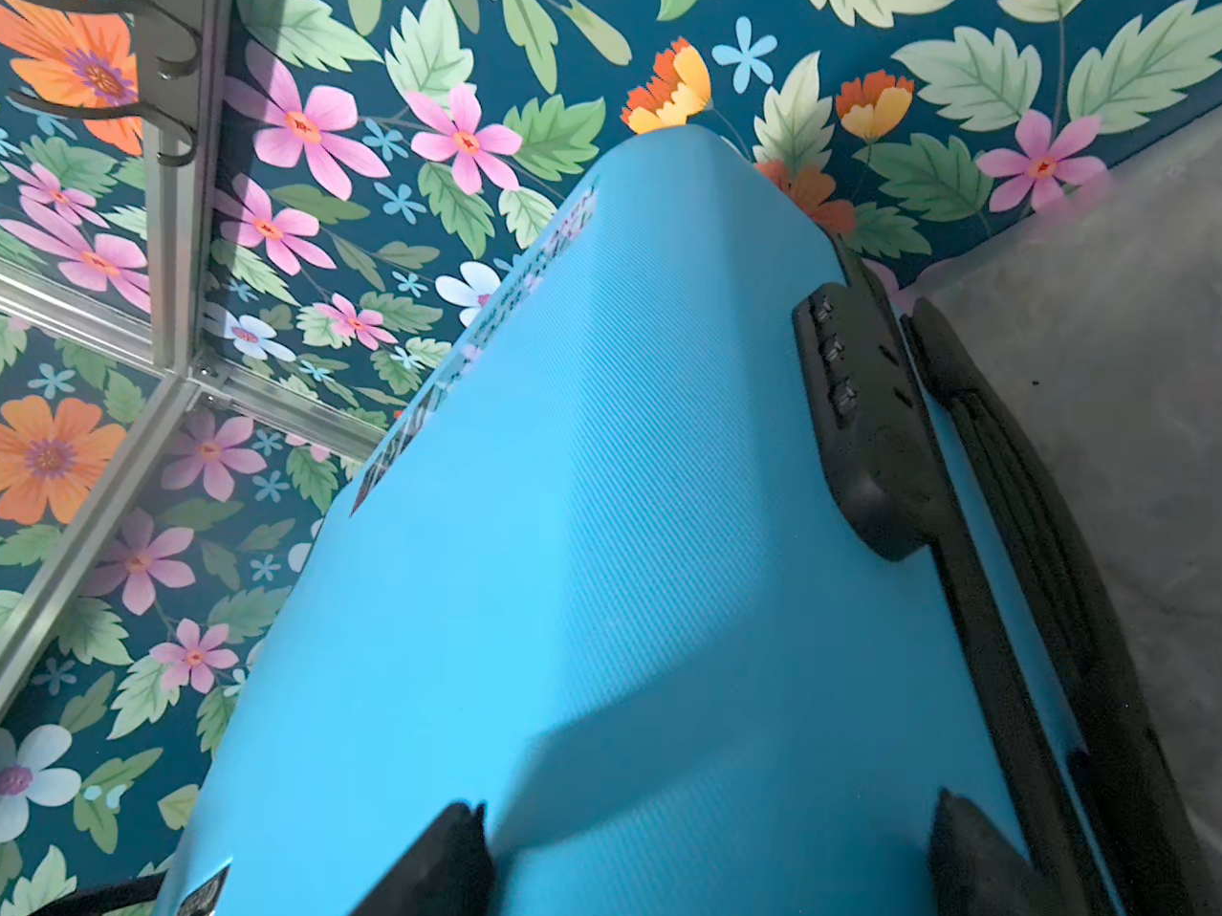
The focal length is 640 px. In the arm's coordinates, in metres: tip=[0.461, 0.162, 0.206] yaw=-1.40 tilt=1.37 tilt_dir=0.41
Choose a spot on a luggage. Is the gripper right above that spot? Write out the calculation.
Luggage: pixel (652, 802)
Where the gripper would land: (696, 833)
Offset right in the image ≈ 0.008 m (measured parallel to the ground, though from here the point appears left of the landing spot)
Offset up in the image ≈ -0.001 m
Image right, in the arm's axes = (cos(yaw), sin(yaw)) = (cos(-1.40), sin(-1.40)) = (0.170, -0.985)
Image up, in the arm's axes = (-sin(yaw), cos(yaw)) = (0.985, 0.170)
Move = offset right * image right + offset up * image up = 0.008 * (0.170, -0.985) + (-0.001) * (0.985, 0.170) = (0.000, -0.008) m
New position = tip + move = (0.461, 0.162) + (0.000, -0.008) = (0.461, 0.154) m
Distance to move = sqrt(0.000^2 + (-0.008)^2) = 0.008 m
Lined up (within 0.02 m)? 0.008 < 0.02, so yes
